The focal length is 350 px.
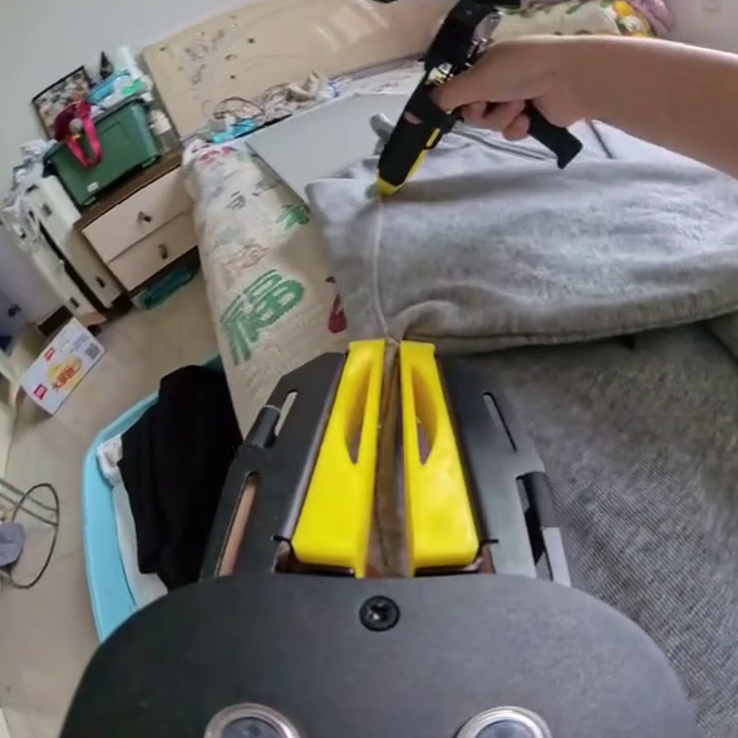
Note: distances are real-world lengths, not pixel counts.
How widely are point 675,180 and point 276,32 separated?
340.6 cm

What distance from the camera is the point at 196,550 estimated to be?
0.589 m

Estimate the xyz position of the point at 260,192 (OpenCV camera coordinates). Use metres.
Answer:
(-0.320, -0.501, 0.908)

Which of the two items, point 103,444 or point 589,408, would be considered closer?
point 589,408

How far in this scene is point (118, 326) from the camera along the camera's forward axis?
2362 mm

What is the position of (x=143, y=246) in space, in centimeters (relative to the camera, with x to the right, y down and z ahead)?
(-160.2, -82.0, 209.4)

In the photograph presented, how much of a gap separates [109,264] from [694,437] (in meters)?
2.899

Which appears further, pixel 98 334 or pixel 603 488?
pixel 98 334

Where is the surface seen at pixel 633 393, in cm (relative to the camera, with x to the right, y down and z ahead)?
(20.5, 2.4, 22.8)

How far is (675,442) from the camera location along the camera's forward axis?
0.195 metres

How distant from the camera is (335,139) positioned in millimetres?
991

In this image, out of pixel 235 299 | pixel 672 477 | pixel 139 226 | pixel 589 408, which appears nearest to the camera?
pixel 672 477

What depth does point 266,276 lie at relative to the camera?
0.569 metres

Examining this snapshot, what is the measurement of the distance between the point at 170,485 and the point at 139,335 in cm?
197.0

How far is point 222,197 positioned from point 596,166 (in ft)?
3.552

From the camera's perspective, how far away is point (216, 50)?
200.3 centimetres

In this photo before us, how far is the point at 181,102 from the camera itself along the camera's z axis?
2.127m

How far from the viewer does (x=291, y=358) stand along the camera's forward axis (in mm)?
419

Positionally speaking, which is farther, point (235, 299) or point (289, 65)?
point (289, 65)

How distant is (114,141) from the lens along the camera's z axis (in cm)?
181.5

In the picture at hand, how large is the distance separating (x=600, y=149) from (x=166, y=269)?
2671 millimetres

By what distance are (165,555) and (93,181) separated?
271.2cm

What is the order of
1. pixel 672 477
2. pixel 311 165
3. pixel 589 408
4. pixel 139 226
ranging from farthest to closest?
1. pixel 139 226
2. pixel 311 165
3. pixel 589 408
4. pixel 672 477
